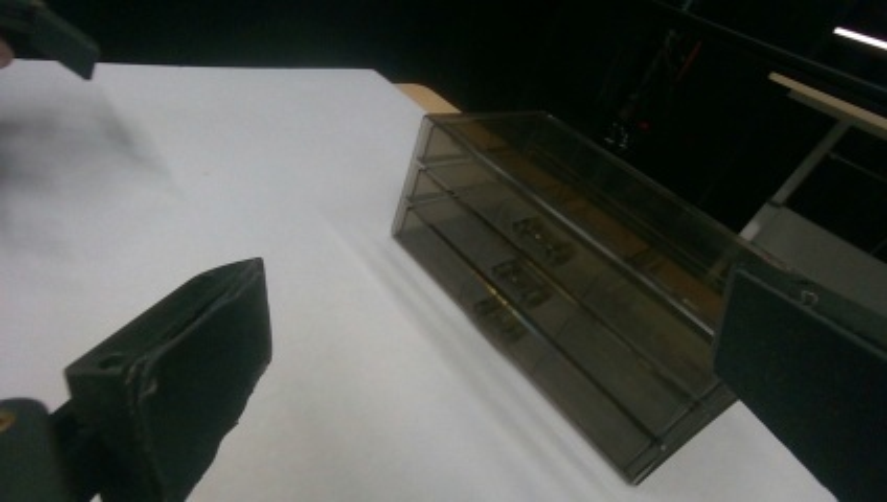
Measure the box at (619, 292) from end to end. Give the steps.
True size ≈ 22.8 cm
Endpoints: (445, 115), (729, 405)
Apparent size = √((729 - 445)² + (405 - 115)²) = 406 px
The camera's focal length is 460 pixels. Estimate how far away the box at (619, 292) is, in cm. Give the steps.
Depth = focal length · true size / apparent size = 460 · 22.8 / 406 = 25.8 cm
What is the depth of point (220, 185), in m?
0.35
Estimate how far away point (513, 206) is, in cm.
26.8
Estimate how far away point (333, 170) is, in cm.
41.4
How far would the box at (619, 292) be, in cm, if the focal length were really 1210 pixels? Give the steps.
Depth = focal length · true size / apparent size = 1210 · 22.8 / 406 = 68.0 cm
